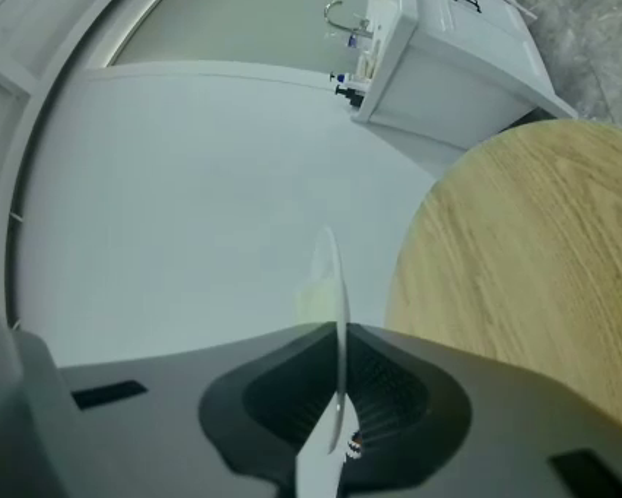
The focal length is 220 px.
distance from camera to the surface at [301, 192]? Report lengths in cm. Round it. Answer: About 83 cm
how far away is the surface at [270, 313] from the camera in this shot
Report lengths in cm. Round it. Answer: About 84 cm
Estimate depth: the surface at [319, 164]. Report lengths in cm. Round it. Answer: About 83 cm
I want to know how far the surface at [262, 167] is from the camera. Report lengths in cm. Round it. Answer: About 83 cm
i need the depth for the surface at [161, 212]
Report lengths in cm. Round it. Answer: About 84 cm
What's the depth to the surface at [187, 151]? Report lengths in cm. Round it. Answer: About 83 cm
